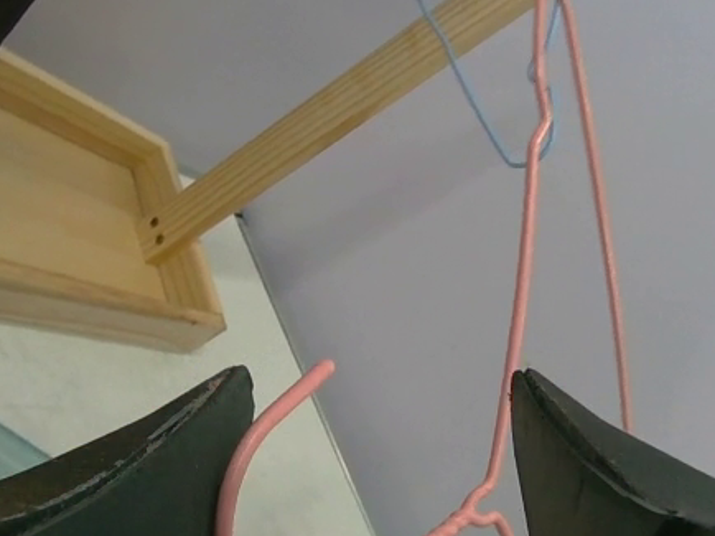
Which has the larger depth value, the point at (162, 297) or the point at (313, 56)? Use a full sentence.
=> Checking the point at (162, 297) against the point at (313, 56), the farther from the camera turns out to be the point at (313, 56).
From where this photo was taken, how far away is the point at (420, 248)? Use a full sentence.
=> Along the camera's viewing axis, the point at (420, 248) is 84.4 cm out.
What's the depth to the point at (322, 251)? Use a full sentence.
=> The scene depth at the point at (322, 251) is 90.5 cm.
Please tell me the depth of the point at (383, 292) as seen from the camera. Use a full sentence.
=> By my estimate, the point at (383, 292) is 85.9 cm from the camera.
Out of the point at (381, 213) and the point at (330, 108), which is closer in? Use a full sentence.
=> Of the two, the point at (381, 213) and the point at (330, 108), the one nearest the camera is the point at (330, 108).
